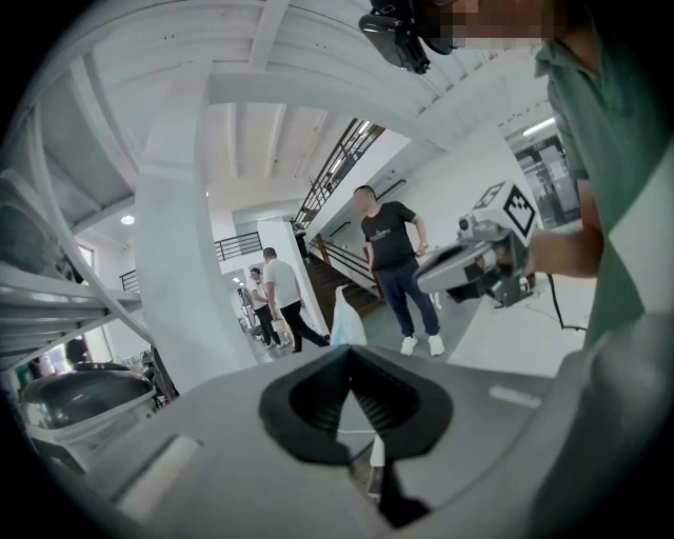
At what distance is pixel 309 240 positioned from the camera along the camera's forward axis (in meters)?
5.026

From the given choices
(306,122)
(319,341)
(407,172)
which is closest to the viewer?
(319,341)

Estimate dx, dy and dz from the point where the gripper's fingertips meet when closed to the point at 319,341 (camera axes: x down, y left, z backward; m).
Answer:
(1.023, 0.313, -2.015)

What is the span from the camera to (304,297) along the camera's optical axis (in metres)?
2.488

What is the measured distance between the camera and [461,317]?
157.0 cm

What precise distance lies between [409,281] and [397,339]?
86.4 centimetres

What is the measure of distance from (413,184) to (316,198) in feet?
9.034

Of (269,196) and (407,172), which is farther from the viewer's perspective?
(269,196)

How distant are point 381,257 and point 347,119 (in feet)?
16.658

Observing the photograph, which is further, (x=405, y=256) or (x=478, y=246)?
(x=405, y=256)

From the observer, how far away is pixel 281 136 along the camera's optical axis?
4028mm

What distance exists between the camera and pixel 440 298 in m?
2.329

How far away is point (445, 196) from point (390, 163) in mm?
1328

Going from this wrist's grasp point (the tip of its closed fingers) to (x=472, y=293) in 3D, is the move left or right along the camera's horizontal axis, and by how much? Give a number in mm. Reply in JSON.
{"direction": "right", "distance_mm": 191}

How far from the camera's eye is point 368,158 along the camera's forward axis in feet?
7.902

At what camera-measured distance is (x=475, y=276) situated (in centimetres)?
15.3

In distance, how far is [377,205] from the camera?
1340 millimetres

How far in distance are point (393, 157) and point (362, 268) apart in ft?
7.779

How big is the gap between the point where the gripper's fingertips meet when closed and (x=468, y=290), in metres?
0.206

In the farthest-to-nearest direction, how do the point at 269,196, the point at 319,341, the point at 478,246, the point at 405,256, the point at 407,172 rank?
the point at 269,196 > the point at 407,172 > the point at 319,341 > the point at 405,256 > the point at 478,246

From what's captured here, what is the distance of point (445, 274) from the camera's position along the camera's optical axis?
0.167 meters

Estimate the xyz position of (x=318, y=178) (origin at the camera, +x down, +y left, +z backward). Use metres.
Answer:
(-2.383, 0.612, -3.977)

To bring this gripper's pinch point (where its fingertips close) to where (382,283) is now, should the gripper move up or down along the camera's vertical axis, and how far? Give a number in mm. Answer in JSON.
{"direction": "down", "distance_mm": 109}

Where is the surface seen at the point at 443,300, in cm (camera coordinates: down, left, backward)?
(54.0, -160.2, -220.6)

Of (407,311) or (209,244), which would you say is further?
(407,311)

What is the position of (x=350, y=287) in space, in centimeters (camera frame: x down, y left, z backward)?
(49.6, -20.5, -356.8)

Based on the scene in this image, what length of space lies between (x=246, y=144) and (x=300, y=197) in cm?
286.1
